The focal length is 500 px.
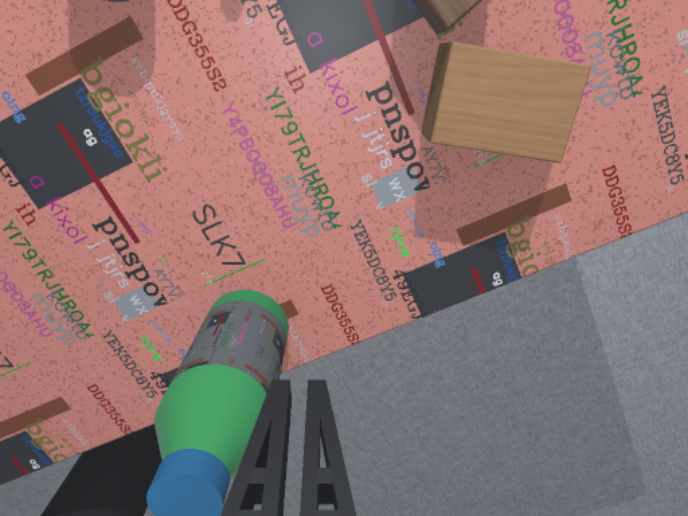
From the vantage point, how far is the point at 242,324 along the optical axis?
27.4cm

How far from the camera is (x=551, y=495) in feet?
4.29

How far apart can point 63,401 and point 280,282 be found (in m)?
0.18

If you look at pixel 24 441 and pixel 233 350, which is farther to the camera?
pixel 24 441

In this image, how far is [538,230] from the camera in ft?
0.98

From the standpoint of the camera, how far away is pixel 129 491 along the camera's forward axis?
0.50 m

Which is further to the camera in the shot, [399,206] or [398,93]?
[399,206]

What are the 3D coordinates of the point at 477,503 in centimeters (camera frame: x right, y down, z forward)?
(35.6, 65.3, 131.9)

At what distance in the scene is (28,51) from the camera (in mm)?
261

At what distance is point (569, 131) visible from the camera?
241 mm

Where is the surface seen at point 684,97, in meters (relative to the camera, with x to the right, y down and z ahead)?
(0.185, -0.087, 0.269)

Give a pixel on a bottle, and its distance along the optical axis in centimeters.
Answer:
(215, 403), 21.8 centimeters

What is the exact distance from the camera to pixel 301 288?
313 millimetres

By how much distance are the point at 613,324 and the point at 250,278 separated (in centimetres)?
105.2

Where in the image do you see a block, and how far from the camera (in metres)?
[503, 101], 0.236 metres

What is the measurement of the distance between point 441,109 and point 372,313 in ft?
0.45

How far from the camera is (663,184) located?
0.942 feet

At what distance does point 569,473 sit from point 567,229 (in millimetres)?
1223

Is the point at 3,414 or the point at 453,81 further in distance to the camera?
the point at 3,414
